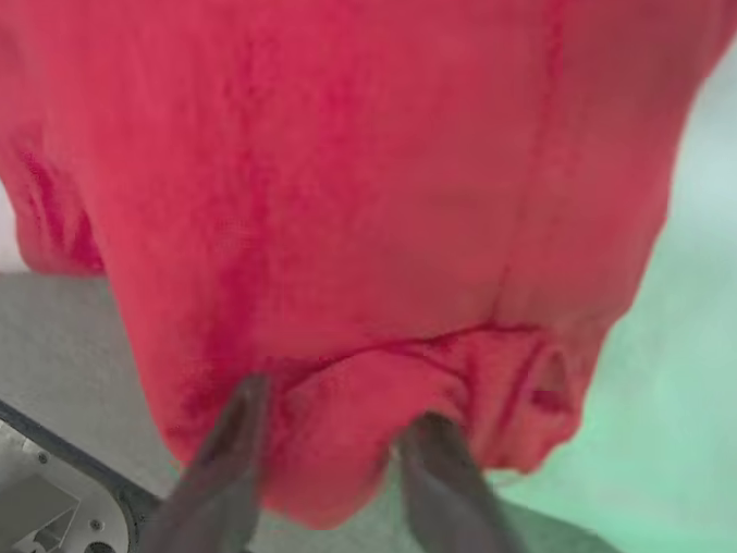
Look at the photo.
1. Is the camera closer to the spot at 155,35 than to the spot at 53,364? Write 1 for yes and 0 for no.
1
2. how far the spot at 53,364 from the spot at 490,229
~11.6 centimetres
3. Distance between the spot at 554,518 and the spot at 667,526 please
~2.3 centimetres
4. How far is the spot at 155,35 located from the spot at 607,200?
~8.6 centimetres
